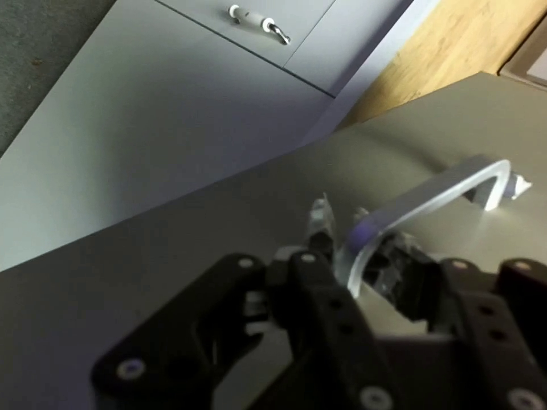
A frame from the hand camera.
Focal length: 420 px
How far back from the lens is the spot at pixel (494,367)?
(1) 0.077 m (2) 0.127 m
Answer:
1
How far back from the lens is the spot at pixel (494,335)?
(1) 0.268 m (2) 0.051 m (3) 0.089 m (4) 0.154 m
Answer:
3
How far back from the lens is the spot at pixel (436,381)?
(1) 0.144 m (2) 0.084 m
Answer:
2
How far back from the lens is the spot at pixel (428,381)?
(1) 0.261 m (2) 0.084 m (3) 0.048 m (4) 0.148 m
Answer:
2
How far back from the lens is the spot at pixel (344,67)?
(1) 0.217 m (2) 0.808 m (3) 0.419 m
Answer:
3
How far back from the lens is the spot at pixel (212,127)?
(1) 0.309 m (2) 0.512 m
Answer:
2
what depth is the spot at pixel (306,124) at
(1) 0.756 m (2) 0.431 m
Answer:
2
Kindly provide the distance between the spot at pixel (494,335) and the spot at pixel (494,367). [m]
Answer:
0.014 m.
